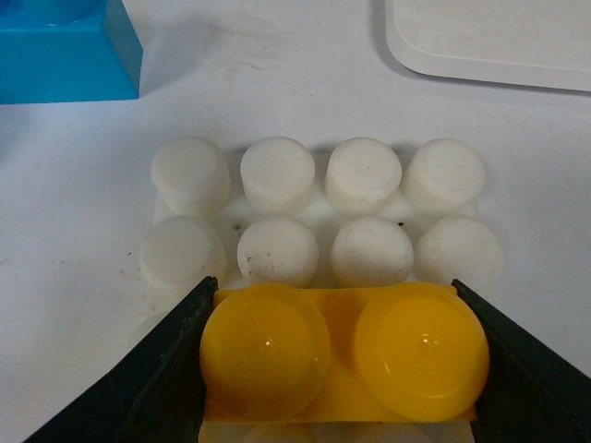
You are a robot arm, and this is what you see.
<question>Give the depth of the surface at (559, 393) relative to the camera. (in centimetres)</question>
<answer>6.3 cm.</answer>
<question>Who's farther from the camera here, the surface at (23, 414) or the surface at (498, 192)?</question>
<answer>The surface at (498, 192).</answer>
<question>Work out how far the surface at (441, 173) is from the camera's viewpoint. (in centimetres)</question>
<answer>13.2 cm.</answer>
